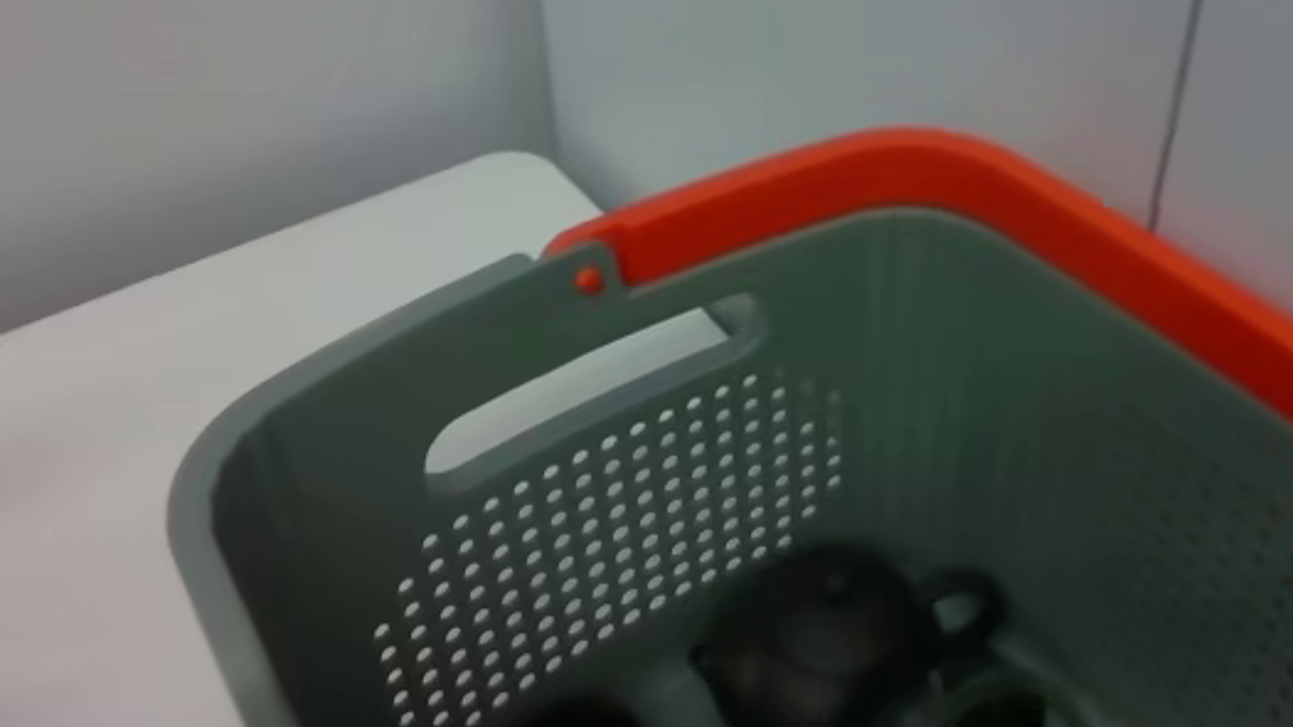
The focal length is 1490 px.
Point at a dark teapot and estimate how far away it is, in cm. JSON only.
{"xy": [823, 634], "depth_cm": 48.8}
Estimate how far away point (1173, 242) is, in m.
0.432
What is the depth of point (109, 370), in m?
0.652
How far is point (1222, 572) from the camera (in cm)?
44.4
